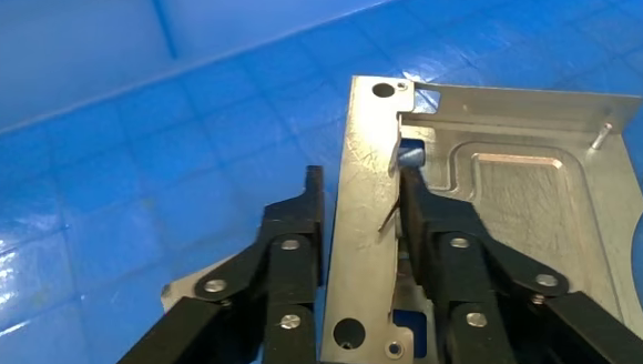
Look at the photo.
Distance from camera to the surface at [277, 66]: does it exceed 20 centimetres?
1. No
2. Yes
2
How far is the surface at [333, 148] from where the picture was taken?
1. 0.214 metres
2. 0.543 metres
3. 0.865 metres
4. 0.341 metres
4
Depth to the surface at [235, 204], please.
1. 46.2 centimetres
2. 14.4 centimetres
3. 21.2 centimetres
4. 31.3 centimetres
4
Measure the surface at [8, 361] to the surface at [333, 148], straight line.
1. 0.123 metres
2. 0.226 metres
2
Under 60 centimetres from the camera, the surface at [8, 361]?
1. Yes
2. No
1
